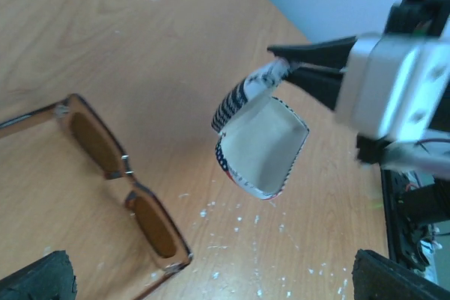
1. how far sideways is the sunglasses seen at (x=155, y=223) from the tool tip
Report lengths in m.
0.040 to the left
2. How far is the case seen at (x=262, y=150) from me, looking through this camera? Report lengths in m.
0.217
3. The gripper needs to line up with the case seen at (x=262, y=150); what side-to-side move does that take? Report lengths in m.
0.037 to the right
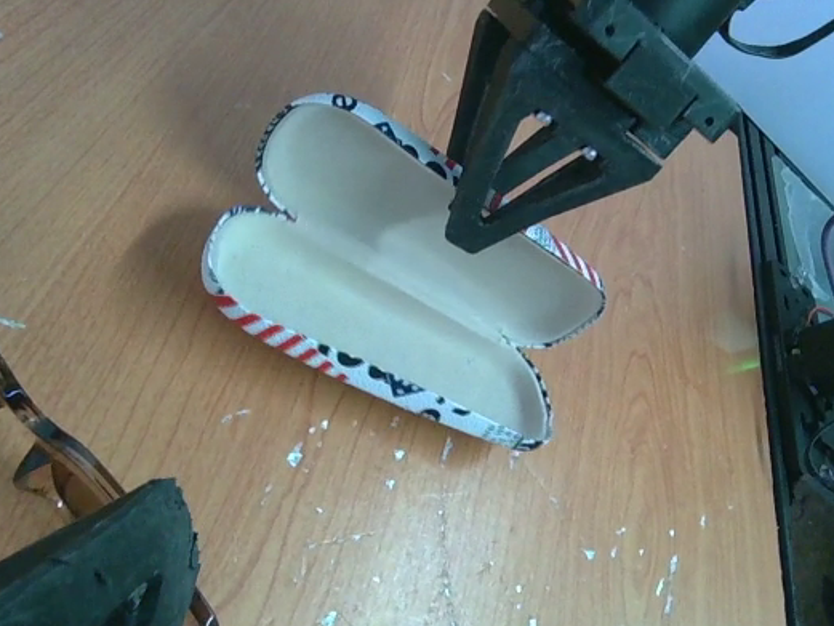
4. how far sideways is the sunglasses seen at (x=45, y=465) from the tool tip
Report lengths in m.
0.111 to the left
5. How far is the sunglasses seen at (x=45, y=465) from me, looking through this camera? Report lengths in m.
0.156
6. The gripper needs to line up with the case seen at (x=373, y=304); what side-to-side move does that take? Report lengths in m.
0.048 to the left
